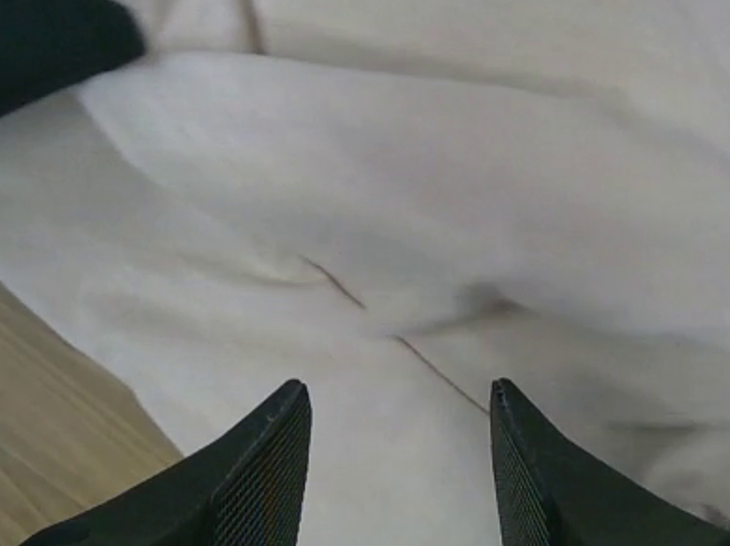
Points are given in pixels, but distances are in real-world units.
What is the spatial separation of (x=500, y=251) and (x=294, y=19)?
86 mm

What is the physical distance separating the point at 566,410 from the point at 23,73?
0.158 meters

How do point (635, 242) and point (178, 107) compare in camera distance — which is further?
point (178, 107)

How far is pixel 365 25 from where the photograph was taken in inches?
7.61

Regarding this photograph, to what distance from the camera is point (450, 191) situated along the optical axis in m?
0.180

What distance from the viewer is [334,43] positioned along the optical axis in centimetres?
19.8

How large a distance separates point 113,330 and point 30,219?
1.84 inches

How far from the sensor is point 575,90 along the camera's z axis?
0.558 feet

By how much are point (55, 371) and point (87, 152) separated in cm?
9.0

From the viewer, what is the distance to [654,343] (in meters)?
0.168

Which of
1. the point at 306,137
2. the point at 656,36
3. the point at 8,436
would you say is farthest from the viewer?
the point at 8,436

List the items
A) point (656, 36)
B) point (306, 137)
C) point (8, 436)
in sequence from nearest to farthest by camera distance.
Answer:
point (656, 36) → point (306, 137) → point (8, 436)

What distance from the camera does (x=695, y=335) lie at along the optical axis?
16.4cm

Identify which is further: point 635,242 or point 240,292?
point 240,292

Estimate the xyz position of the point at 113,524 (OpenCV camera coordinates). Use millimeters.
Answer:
(-27, 28, 81)

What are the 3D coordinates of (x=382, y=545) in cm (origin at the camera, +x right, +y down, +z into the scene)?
(0.5, 8.2, 21.8)

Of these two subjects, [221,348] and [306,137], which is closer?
[306,137]

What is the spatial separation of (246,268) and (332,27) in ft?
0.247

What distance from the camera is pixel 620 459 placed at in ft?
0.579

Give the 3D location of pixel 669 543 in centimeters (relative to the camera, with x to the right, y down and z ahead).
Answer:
(2.9, 2.6, 6.7)

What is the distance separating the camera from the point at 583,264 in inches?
6.69

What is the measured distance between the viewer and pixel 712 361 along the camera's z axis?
0.162 meters
